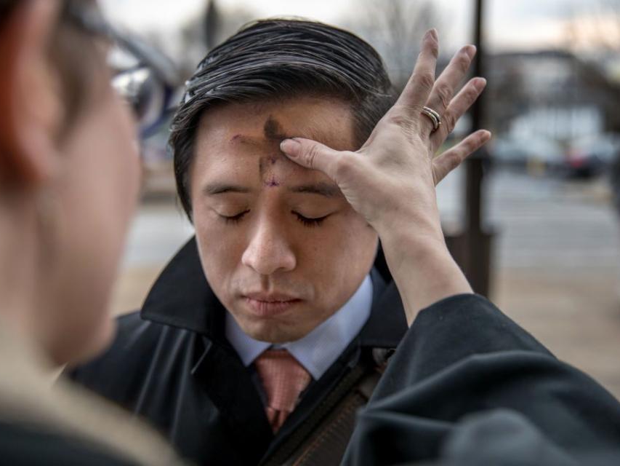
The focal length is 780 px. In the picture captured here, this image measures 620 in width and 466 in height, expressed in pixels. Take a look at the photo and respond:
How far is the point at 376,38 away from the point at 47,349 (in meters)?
25.1

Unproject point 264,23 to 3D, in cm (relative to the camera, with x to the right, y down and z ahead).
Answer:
(-10, -47, 175)

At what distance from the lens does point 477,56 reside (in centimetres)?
526

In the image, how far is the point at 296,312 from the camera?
1.62 meters

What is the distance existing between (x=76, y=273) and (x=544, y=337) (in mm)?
6356

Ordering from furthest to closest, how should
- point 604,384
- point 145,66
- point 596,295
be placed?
point 596,295
point 604,384
point 145,66

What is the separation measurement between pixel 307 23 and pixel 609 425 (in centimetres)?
108

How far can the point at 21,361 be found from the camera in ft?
2.35

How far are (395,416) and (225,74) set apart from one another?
36.0 inches

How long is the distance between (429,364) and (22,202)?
0.60m

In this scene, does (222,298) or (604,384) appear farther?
(604,384)

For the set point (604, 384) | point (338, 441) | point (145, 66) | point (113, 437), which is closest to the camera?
point (113, 437)

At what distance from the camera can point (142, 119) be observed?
7.62 ft

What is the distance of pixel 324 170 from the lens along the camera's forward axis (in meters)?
1.41

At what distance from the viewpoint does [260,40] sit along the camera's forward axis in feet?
5.56

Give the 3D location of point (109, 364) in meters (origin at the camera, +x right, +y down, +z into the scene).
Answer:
(-0.47, 0.31, 1.81)

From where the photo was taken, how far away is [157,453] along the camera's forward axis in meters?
0.83

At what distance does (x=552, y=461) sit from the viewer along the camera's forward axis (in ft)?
2.68

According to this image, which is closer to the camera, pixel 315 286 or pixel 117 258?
pixel 117 258

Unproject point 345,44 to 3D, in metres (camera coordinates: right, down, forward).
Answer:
(0.08, -0.41, 1.69)

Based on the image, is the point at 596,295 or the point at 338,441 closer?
the point at 338,441

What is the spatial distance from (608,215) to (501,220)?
259cm

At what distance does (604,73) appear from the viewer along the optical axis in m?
27.0
